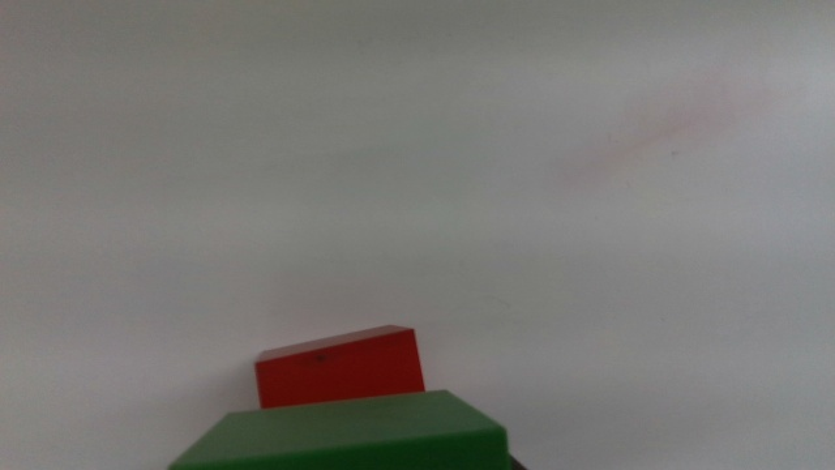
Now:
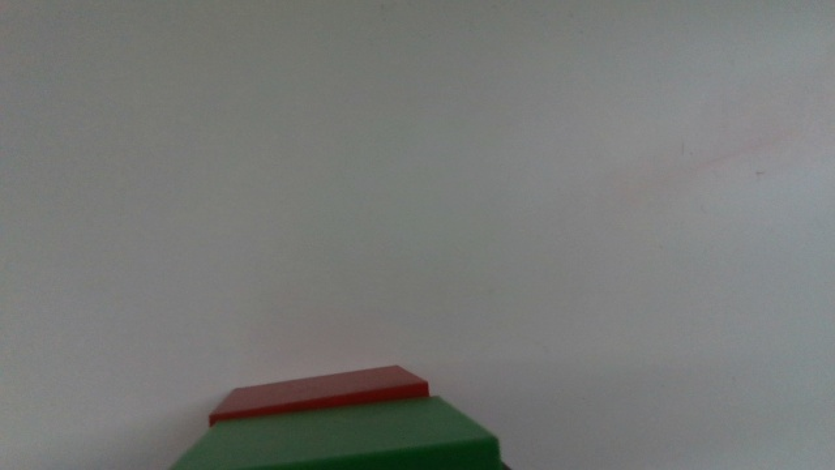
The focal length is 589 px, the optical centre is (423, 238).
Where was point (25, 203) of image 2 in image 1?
[101, 212]
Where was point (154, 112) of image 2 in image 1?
[201, 133]
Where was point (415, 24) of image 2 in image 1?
[402, 48]
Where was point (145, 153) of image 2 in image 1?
[196, 165]
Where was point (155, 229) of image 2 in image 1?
[208, 224]
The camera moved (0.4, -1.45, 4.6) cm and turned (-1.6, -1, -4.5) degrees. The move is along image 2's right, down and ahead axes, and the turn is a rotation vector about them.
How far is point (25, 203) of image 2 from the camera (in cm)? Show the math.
In image 1: (101, 212)
Lens distortion: small
With the camera's turn undone = (101, 212) rotated by (1.6, 1, 4.5) degrees = (117, 171)
Shift in x = 117 - 25 = 92 px
Pixels from centre = 117 - 423 = -306 px
Depth = (focal length * move right - pixels from centre * move ahead) / shift = (589 * 0.4 - (-306) * 4.6) / 92 = (235.6 - (-1407.6)) / 92 = 1643.2 / 92 = 17.9 cm
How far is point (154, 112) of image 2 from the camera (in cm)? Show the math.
In image 1: (201, 133)
Lens distortion: small
With the camera's turn undone = (201, 133) rotated by (1.6, 1, 4.5) degrees = (221, 100)
Shift in x = 221 - 154 = 67 px
Pixels from centre = 221 - 423 = -202 px
Depth = (focal length * move right - pixels from centre * move ahead) / shift = (589 * 0.4 - (-202) * 4.6) / 67 = (235.6 - (-929.2)) / 67 = 1164.8 / 67 = 17.4 cm
